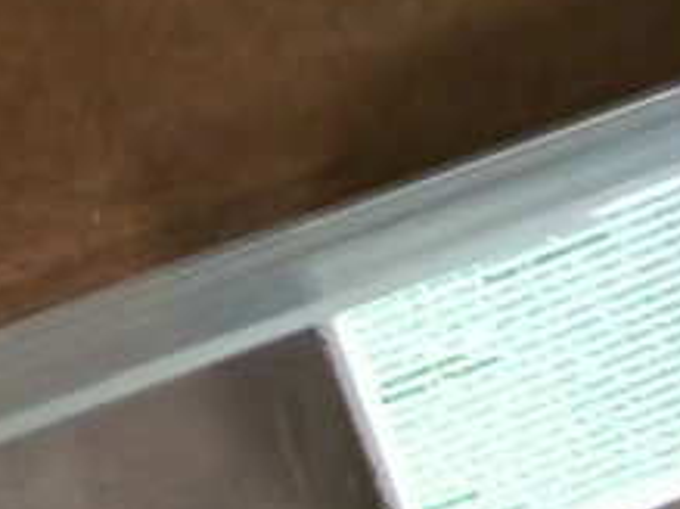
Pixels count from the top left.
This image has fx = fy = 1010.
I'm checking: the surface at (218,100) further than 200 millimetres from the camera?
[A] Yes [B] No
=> B
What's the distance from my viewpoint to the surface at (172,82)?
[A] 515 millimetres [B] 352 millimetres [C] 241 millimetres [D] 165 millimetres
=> D
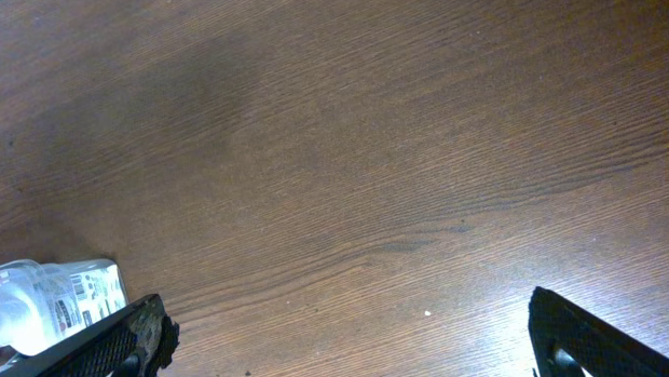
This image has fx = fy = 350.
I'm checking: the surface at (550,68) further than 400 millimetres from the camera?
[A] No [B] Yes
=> A
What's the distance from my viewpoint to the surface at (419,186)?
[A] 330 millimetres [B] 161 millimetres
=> A
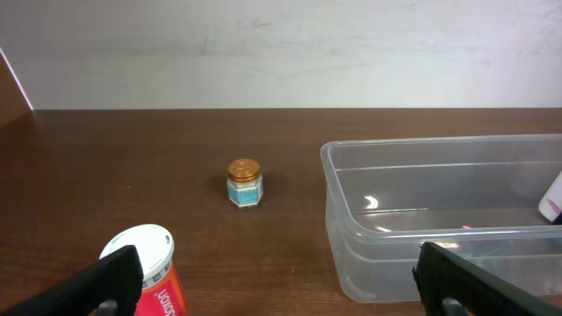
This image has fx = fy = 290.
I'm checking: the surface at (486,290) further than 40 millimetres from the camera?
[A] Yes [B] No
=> A
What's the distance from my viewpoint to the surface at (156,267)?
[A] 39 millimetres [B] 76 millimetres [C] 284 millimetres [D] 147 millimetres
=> D
